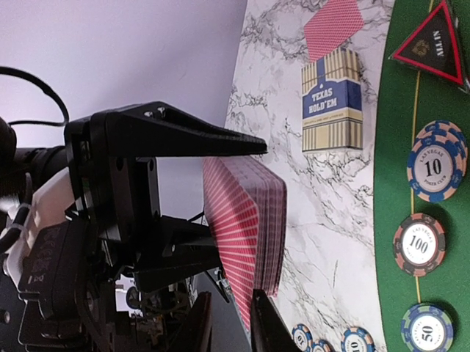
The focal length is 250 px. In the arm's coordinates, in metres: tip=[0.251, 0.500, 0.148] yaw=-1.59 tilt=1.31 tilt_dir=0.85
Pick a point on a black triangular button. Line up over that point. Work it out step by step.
Black triangular button: pixel (431, 49)
Where the gripper would land: (231, 302)
Error right in the picture ≈ 0.054 m
Error up in the picture ≈ 0.130 m
Picture right, in the arm's axes = (cos(yaw), sin(yaw)) = (cos(-1.59), sin(-1.59)) = (-0.019, -1.000)
Picture up, in the arm's axes = (-sin(yaw), cos(yaw)) = (1.000, -0.019)
Move = error right × picture right + error up × picture up = 0.054 × (-0.019, -1.000) + 0.130 × (1.000, -0.019) = (0.129, -0.056) m
Goal = tip + move = (0.251, 0.500) + (0.129, -0.056) = (0.380, 0.444) m
Distance to move = √(0.129² + (-0.056)²) = 0.141 m
Lined up before moving (within 0.02 m)? 0.141 ≥ 0.02, so no
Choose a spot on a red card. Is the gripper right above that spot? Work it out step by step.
Red card: pixel (338, 20)
Where the gripper would land: (231, 302)
Error right in the picture ≈ -0.024 m, ignoring height (the point only appears right of the landing spot because of the viewpoint)
Error up in the picture ≈ 0.229 m
Picture right, in the arm's axes = (cos(yaw), sin(yaw)) = (cos(-1.59), sin(-1.59)) = (-0.019, -1.000)
Picture up, in the arm's axes = (-sin(yaw), cos(yaw)) = (1.000, -0.019)
Move = error right × picture right + error up × picture up = -0.024 × (-0.019, -1.000) + 0.229 × (1.000, -0.019) = (0.229, 0.020) m
Goal = tip + move = (0.251, 0.500) + (0.229, 0.020) = (0.480, 0.520) m
Distance to move = √(0.229² + 0.020²) = 0.230 m
Lined up (within 0.02 m)? 0.230 ≥ 0.02, so no
